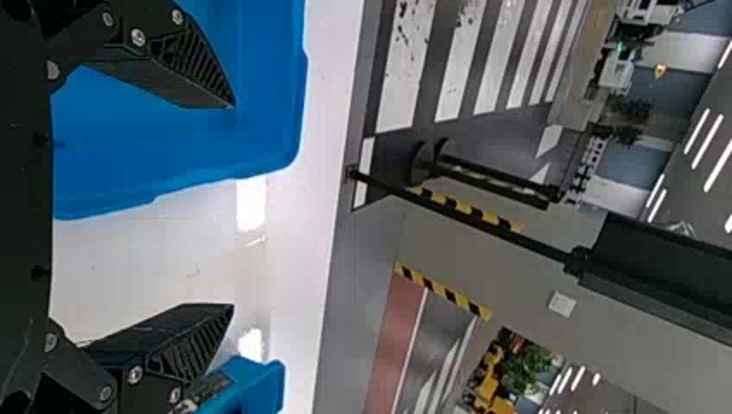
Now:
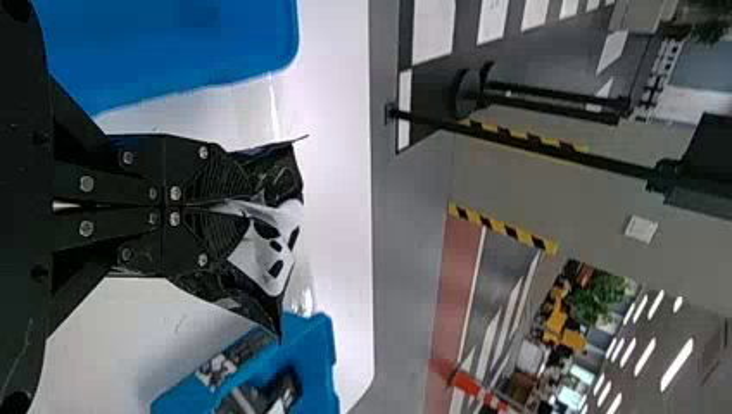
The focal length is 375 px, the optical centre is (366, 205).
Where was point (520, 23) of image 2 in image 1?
[473, 108]
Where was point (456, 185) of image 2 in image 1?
[404, 246]
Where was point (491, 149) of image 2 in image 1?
[435, 218]
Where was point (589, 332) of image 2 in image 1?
[518, 400]
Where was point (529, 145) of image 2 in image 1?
[469, 219]
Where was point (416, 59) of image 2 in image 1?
[380, 129]
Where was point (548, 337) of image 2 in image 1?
[479, 404]
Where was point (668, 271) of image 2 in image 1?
[584, 346]
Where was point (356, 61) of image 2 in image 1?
[334, 152]
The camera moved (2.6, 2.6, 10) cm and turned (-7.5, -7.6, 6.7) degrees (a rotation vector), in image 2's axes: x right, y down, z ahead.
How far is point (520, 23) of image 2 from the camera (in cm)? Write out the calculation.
Match in image 1: (473, 108)
Lens distortion: small
With the camera's turn undone = (473, 108) rotated by (7.5, 7.6, -6.7) degrees = (519, 31)
Disparity in y = 31 - 23 = 8 px, too small to triangulate
Depth ~ 275.5 cm
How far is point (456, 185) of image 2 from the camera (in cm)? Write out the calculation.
Match in image 1: (404, 246)
Lens distortion: small
With the camera's turn undone = (404, 246) rotated by (7.5, 7.6, -6.7) degrees = (457, 189)
Disparity in y = 189 - 185 = 4 px, too small to triangulate
Depth ~ 271.0 cm
